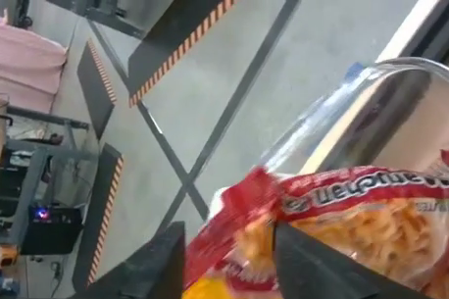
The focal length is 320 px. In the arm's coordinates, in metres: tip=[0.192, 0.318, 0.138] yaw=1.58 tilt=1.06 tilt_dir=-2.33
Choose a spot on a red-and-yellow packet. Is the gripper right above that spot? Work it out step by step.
Red-and-yellow packet: at (355, 225)
Where the gripper would land: (256, 237)
Error right in the image ~ 0.019 m
Error up in the image ~ 0.005 m
Image right, in the arm's axes = (cos(yaw), sin(yaw)) = (cos(1.58), sin(1.58)) = (-0.009, 1.000)
Image up, in the arm's axes = (-sin(yaw), cos(yaw)) = (-1.000, -0.009)
Move = error right * image right + error up * image up = 0.019 * (-0.009, 1.000) + 0.005 * (-1.000, -0.009) = (-0.005, 0.019) m
Goal = tip + move = (0.192, 0.318) + (-0.005, 0.019) = (0.187, 0.337) m
Distance to move = sqrt((-0.005)**2 + 0.019**2) = 0.01965 m
Lined up (within 0.02 m)? 0.01965 < 0.02, so yes
